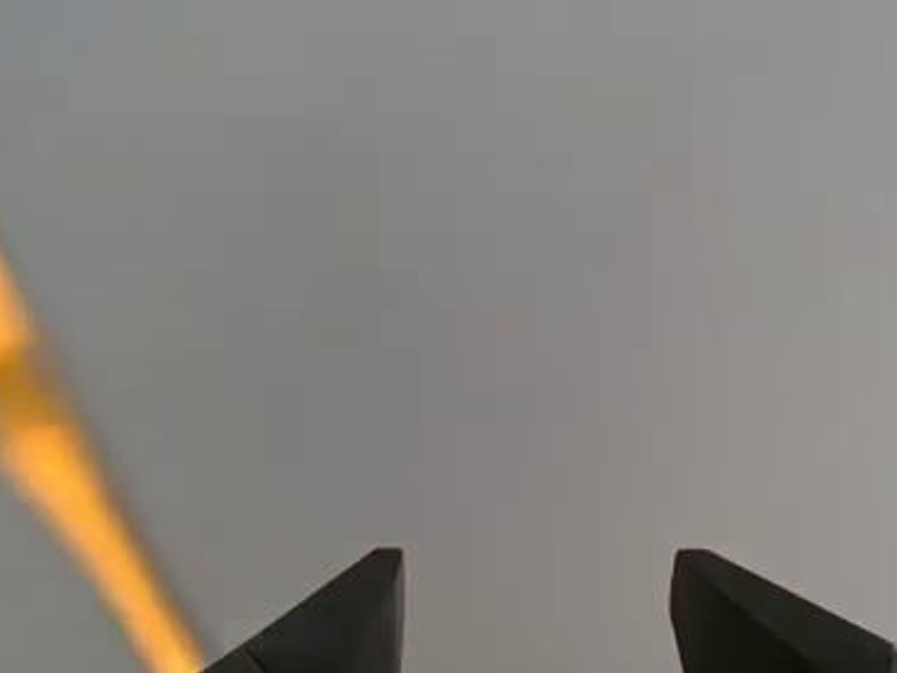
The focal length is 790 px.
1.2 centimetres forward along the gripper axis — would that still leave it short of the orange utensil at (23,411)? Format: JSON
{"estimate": true}
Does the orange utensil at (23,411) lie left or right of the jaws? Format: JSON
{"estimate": "left"}
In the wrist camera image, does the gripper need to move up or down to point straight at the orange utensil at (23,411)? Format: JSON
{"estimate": "up"}
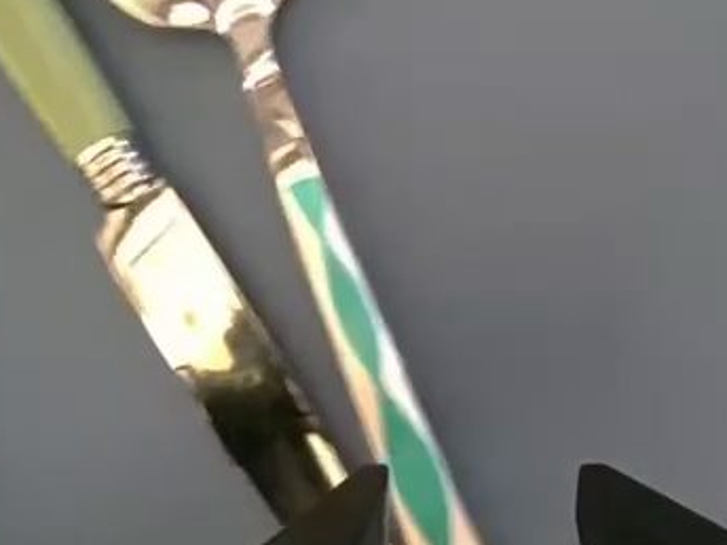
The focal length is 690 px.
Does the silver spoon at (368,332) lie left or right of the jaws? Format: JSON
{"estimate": "left"}
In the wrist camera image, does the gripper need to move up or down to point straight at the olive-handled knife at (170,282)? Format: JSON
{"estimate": "up"}
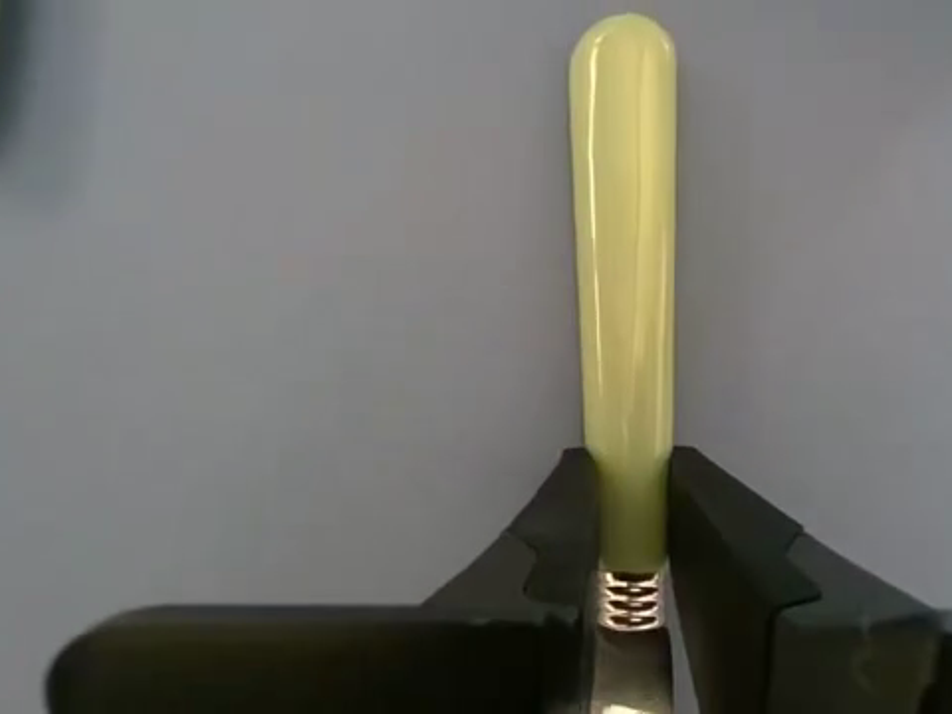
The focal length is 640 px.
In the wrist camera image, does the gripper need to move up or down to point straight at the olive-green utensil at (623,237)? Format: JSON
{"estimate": "up"}
